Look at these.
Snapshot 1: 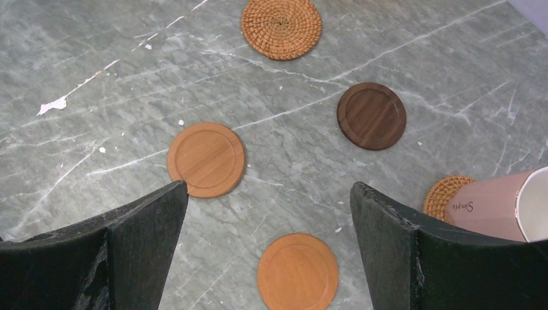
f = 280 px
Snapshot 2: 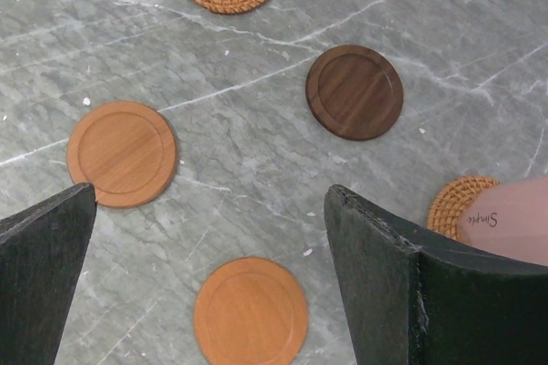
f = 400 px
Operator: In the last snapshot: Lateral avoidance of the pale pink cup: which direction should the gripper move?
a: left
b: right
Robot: a: left
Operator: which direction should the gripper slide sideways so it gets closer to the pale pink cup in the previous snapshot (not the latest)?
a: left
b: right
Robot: b: right
